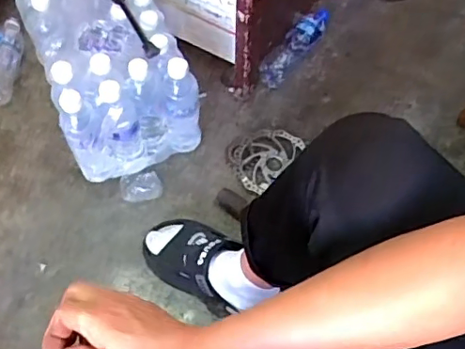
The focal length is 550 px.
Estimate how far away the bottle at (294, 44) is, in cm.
117.9
